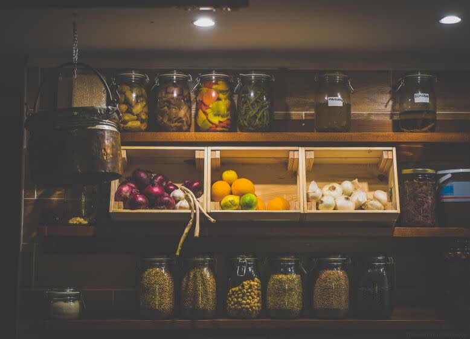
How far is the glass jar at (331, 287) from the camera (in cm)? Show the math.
Endpoints: (331, 256), (331, 318)
True size ≈ 29.0 cm
Apparent size = 318 - 256 = 62 px
Focal length ≈ 550 px
Depth = focal length × true size / apparent size = 550 × 29.0 / 62 = 257.3 cm
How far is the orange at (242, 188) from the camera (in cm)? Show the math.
Endpoints: (230, 187), (254, 187)
True size ≈ 11.9 cm
Apparent size = 254 - 230 = 24 px
Depth = focal length × true size / apparent size = 550 × 11.9 / 24 = 272.7 cm
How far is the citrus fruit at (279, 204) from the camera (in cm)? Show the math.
Endpoints: (266, 204), (289, 204)
True size ≈ 11.1 cm
Apparent size = 289 - 266 = 23 px
Depth = focal length × true size / apparent size = 550 × 11.1 / 23 = 265.4 cm
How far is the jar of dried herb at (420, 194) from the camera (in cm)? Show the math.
Endpoints: (417, 168), (417, 227)
True size ≈ 29.1 cm
Apparent size = 227 - 168 = 59 px
Depth = focal length × true size / apparent size = 550 × 29.1 / 59 = 271.3 cm
